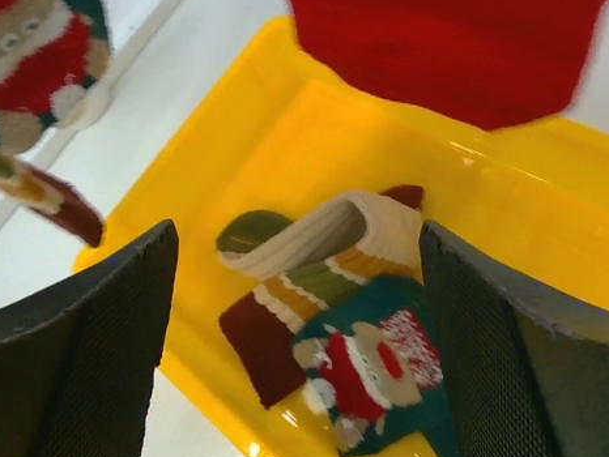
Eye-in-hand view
forward gap from fingertips along the tool axis to the dark teal sock seen at x=382, y=363 (m): 0.020
the brown-striped sock seen at x=319, y=236 lateral side relative to the gripper: right
fingertip-to-dark teal sock seen at x=382, y=363 lateral offset (m; positive means right): 0.048
